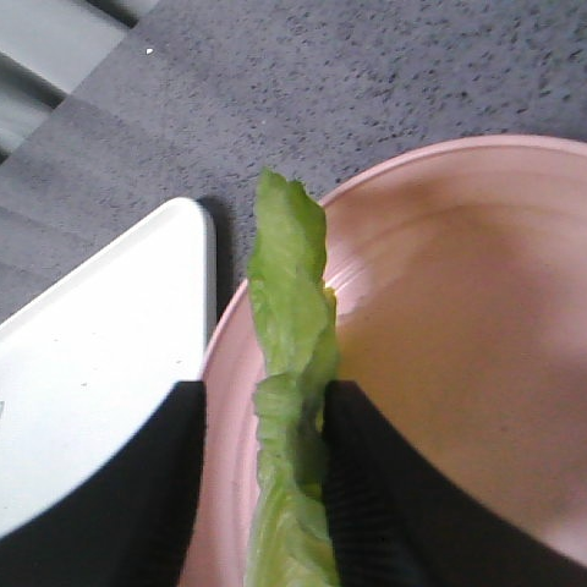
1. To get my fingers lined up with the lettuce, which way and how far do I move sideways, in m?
Right: 0.005m
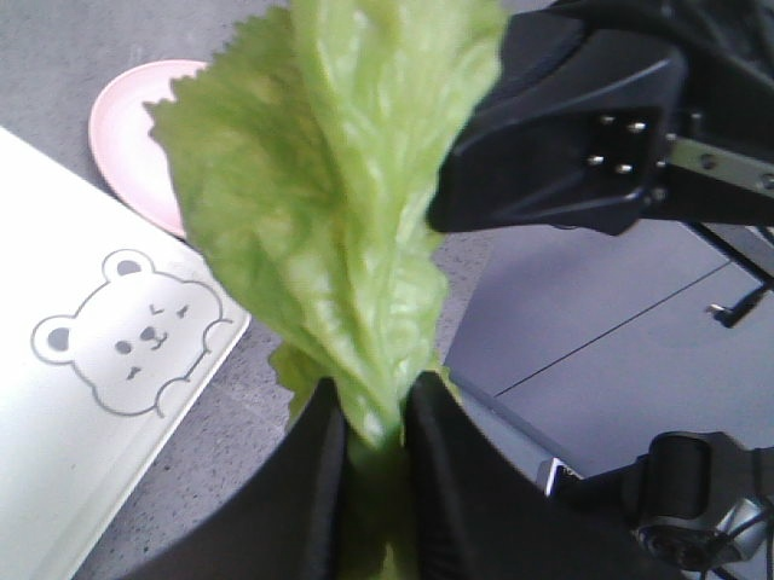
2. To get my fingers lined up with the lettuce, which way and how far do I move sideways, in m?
Left: 0.012m
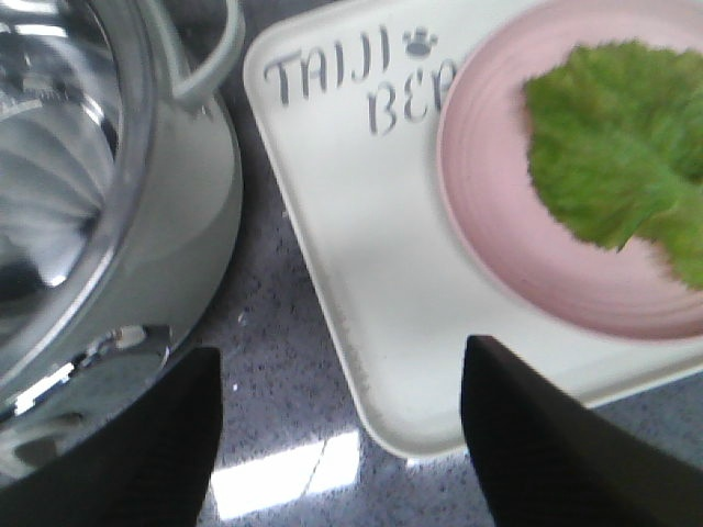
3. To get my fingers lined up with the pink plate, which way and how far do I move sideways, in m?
Right: 0.151m
